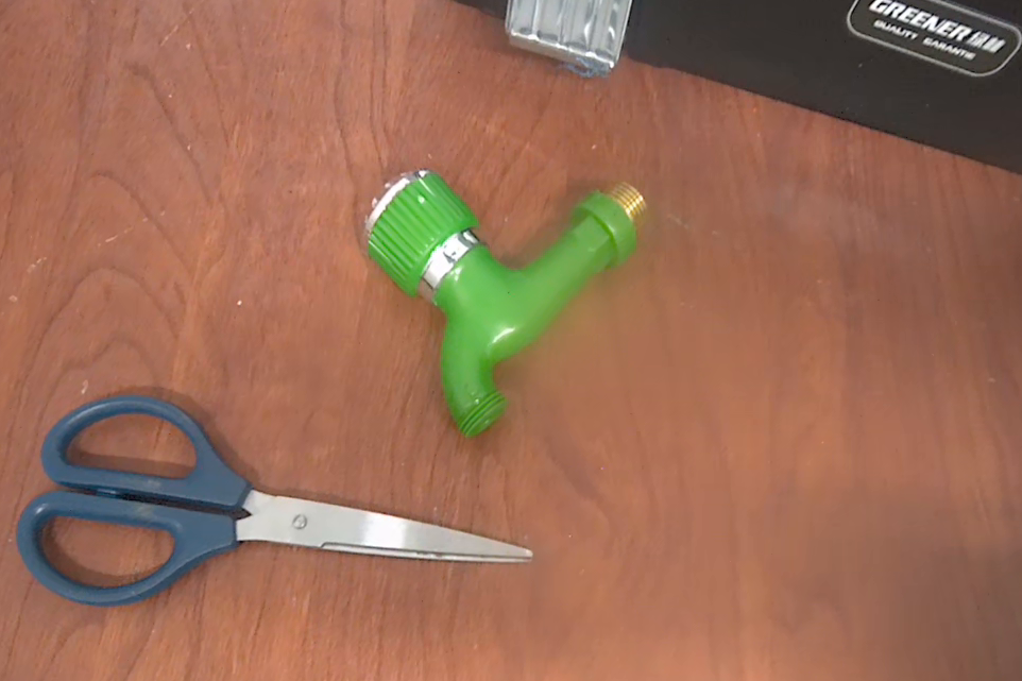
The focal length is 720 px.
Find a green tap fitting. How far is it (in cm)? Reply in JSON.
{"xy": [499, 305], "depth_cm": 25.1}
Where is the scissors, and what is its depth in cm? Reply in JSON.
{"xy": [202, 509], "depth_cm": 24.5}
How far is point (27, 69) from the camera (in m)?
0.297
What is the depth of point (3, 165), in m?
0.283
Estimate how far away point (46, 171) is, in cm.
28.3
